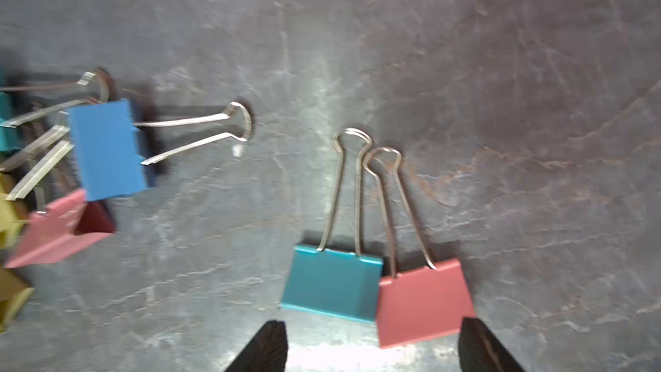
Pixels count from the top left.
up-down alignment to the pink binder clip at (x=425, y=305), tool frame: 2 inches down
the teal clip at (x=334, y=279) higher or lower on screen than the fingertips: higher
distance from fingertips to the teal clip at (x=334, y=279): 3 inches
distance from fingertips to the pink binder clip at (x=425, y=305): 3 inches
